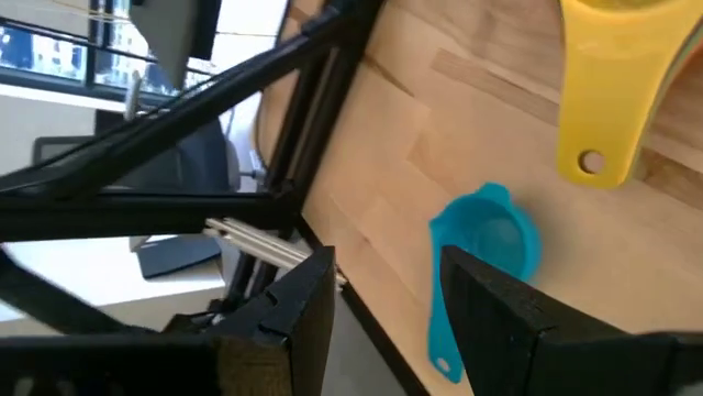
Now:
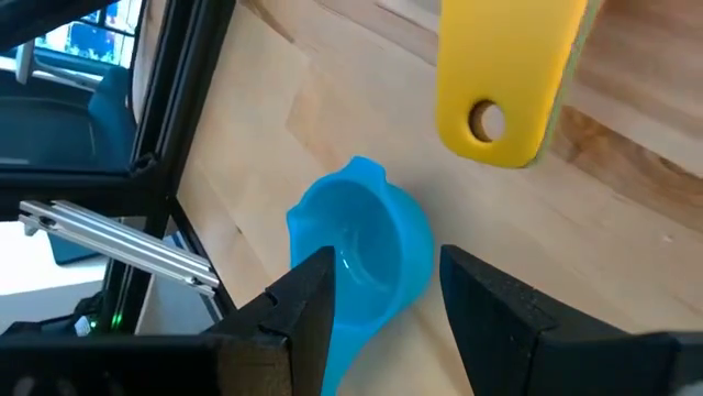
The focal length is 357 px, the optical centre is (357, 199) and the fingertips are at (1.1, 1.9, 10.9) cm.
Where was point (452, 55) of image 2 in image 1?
[570, 121]
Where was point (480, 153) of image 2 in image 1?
[587, 180]
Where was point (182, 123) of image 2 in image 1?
[312, 159]
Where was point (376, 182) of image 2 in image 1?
[504, 199]
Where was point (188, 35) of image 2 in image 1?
[317, 96]
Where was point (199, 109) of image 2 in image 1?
[324, 149]
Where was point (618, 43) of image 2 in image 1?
[678, 107]
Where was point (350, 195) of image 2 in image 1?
[480, 208]
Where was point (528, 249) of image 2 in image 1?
[618, 243]
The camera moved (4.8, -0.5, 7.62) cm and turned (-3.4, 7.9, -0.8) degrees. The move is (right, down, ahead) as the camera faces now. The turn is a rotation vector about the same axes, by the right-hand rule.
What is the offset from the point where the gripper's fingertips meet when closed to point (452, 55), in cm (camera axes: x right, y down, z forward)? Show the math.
In image 1: (570, 121)
Lens distortion: small
Corrected for the turn = (570, 121) rotated by (3.4, -7.9, 0.8) degrees = (511, 107)
Shift in x = 511 − 452 = 59 px
Pixels from centre = 511 − 357 = 154 px
Depth = (focal length × move right − pixels from centre × move ahead) ÷ shift = (357 × 4.8 − 154 × 7.62) ÷ 59 = (1713.6 − 1173.48) ÷ 59 = 540.12 ÷ 59 = 9.2 cm
Right of the camera = (x − centre x) × depth ÷ focal length = (452 − 357) × 9.2 ÷ 357 = 2.4 cm
Down from the camera = (y − centre y) × depth ÷ focal length = (55 − 199) × 9.2 ÷ 357 = -3.7 cm
Offset = (right, down, depth) − fingertips = (2.4, -3.7, 9.2) − (1.1, 1.9, 10.9) = (1.3, -5.6, -1.7) cm
Is that point where the fingertips would close? no
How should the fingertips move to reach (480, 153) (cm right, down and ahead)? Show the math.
In image 1: (587, 180)
Lens distortion: small
Corrected for the turn = (587, 180) rotated by (3.4, -7.9, 0.8) degrees = (524, 163)
Shift in x = 524 − 480 = 44 px
Pixels from centre = 524 − 357 = 167 px
Depth = (focal length × move right − pixels from centre × move ahead) ÷ shift = (357 × 4.8 − 167 × 7.62) ÷ 44 = (1713.6 − 1272.54) ÷ 44 = 441.06 ÷ 44 = 10.0 cm
Right of the camera = (x − centre x) × depth ÷ focal length = (480 − 357) × 10.0 ÷ 357 = 3.4 cm
Down from the camera = (y − centre y) × depth ÷ focal length = (153 − 199) × 10.0 ÷ 357 = -1.3 cm
Offset = (right, down, depth) − fingertips = (3.4, -1.3, 10.0) − (1.1, 1.9, 10.9) = (2.3, -3.2, -0.9) cm
Is that point where the fingertips would close? no
